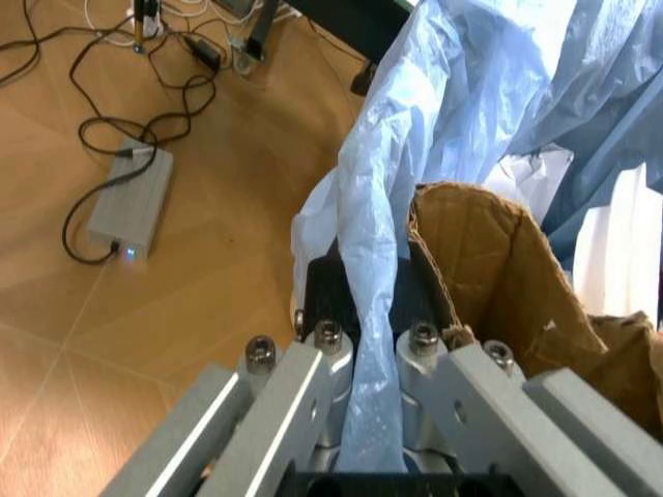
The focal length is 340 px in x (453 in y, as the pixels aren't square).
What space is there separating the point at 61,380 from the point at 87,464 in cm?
14.5

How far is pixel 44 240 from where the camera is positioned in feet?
2.588

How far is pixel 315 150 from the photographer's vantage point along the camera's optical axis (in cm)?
132.7

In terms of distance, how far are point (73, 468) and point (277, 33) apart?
142.0cm

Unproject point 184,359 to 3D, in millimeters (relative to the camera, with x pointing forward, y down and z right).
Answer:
(813, 196, -353)

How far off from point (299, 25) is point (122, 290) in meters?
1.282

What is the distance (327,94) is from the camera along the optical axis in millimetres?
1520

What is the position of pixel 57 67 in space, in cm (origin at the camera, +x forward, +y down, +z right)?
(99.0, -41.3, -81.3)

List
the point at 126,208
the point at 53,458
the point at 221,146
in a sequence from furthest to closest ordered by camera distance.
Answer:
the point at 221,146 → the point at 126,208 → the point at 53,458

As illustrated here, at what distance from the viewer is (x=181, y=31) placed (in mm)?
1279

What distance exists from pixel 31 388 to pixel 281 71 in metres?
1.167

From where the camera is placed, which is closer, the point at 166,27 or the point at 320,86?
the point at 166,27

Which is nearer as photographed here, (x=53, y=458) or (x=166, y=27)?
(x=53, y=458)

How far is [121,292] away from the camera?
814 millimetres

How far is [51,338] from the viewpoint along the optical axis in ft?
2.357

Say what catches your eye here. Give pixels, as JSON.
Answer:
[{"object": "blue bag", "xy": [436, 134]}]

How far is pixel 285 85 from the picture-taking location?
4.640 ft

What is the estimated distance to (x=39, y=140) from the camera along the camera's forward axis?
0.881 m
